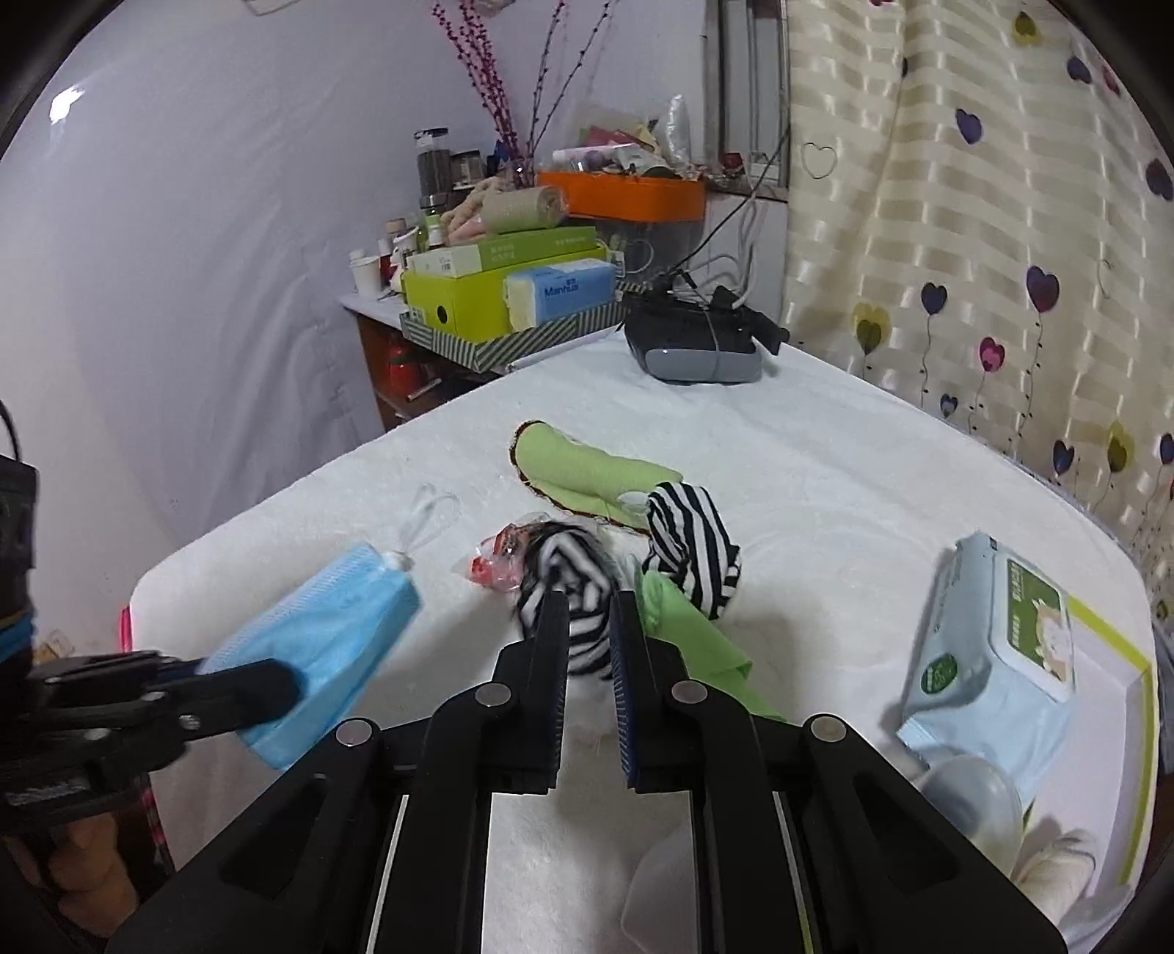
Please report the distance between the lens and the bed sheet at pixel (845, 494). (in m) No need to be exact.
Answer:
It's about 0.31 metres away.
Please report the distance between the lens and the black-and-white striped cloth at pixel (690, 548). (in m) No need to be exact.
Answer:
It's about 0.21 metres away.
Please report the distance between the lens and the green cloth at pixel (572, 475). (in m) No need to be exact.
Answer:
It's about 0.27 metres away.
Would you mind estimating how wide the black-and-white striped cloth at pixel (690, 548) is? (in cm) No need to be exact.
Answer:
4 centimetres, roughly.
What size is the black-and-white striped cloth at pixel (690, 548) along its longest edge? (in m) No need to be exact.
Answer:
It comes to about 0.06 metres.
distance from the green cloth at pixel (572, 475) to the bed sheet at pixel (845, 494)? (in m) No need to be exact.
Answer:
My estimate is 0.21 metres.
